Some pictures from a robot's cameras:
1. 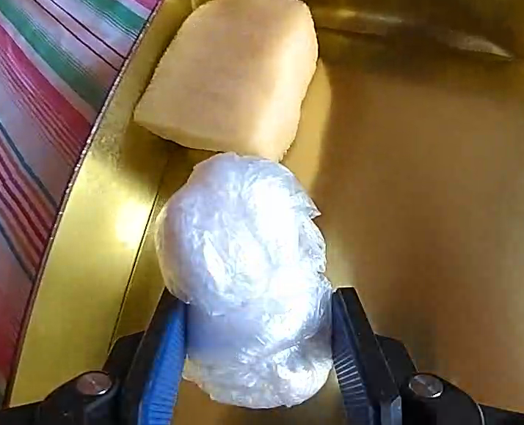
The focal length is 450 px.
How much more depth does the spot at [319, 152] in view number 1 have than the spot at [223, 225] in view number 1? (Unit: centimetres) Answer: ~7.4cm
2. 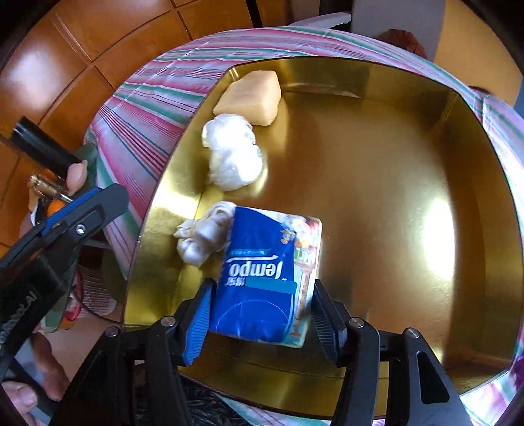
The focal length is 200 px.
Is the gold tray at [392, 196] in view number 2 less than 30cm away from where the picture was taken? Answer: yes
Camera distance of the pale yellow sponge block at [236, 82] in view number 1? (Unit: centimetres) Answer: ~14.9cm
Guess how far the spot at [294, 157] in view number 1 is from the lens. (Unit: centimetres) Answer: ~18.2cm
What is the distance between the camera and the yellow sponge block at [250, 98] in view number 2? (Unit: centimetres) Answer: ~15.1cm
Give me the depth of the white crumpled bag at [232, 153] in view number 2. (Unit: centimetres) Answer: ~14.6cm
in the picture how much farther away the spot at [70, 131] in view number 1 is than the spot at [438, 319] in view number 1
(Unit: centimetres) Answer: ~6.3cm
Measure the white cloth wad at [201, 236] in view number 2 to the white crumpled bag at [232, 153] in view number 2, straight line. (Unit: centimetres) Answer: ~6.8cm
